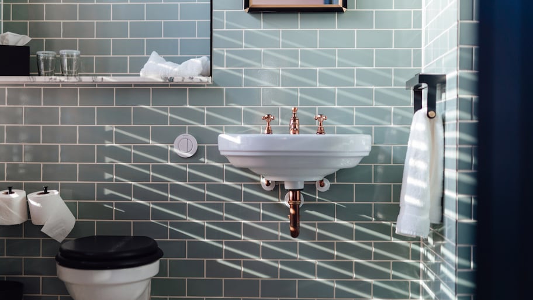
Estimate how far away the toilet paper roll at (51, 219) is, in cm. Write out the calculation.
Edges: (30, 193), (61, 241)
Physical size ≈ 27.1 cm
Size in the image = √((61 - 30)² + (241 - 193)²) = 57 px
Focal length ≈ 450 px
Depth = focal length × physical size / size in the image = 450 × 27.1 / 57 = 213.9 cm
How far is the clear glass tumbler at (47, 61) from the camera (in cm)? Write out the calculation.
Edges: (46, 50), (46, 76)
Physical size ≈ 12.1 cm
Size in the image = 76 - 50 = 26 px
Depth = focal length × physical size / size in the image = 450 × 12.1 / 26 = 209.4 cm
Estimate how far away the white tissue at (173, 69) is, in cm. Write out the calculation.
Edges: (140, 70), (210, 70)
Physical size ≈ 32.8 cm
Size in the image = 210 - 140 = 70 px
Depth = focal length × physical size / size in the image = 450 × 32.8 / 70 = 210.9 cm
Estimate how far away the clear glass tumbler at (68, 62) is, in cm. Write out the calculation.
Edges: (69, 49), (69, 76)
Physical size ≈ 12.9 cm
Size in the image = 76 - 49 = 27 px
Depth = focal length × physical size / size in the image = 450 × 12.9 / 27 = 215.0 cm
